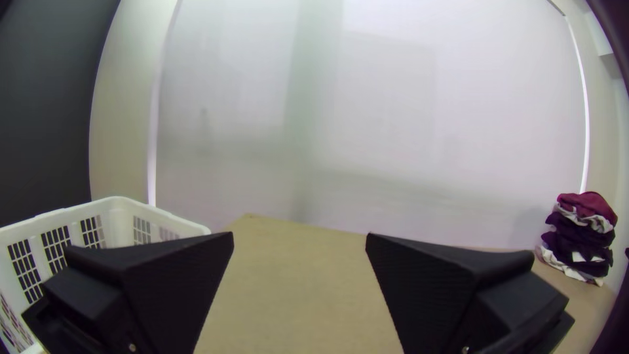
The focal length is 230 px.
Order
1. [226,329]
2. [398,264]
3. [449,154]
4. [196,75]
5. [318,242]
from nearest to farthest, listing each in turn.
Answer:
[398,264] < [226,329] < [318,242] < [449,154] < [196,75]

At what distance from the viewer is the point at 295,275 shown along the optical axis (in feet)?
1.142

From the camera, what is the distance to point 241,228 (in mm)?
505

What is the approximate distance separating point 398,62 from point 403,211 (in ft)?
1.403

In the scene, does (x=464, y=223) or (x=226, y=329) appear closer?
(x=226, y=329)

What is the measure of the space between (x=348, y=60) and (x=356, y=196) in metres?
0.386

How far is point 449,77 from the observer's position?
1.658 ft

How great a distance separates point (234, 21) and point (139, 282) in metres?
0.771

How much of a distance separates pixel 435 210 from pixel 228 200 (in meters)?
0.632

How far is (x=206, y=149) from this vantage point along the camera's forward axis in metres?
0.661

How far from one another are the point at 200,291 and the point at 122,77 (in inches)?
40.86

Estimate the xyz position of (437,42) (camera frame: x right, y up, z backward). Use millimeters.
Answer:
(415, 416, -487)

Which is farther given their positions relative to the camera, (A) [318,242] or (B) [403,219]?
(B) [403,219]

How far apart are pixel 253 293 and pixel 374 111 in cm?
52.8

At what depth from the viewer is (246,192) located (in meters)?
0.669

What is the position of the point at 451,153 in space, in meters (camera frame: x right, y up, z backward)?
(0.443, 0.080, -0.548)

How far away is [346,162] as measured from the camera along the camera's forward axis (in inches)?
24.34

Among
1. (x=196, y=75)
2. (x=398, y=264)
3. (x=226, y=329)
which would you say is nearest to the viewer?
(x=398, y=264)

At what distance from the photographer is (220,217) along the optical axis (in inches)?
27.43

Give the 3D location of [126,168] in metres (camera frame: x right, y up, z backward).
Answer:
(-0.710, 0.051, -0.731)

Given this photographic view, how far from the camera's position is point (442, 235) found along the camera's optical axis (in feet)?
1.888

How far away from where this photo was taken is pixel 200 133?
65.4cm

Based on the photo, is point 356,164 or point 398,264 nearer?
point 398,264
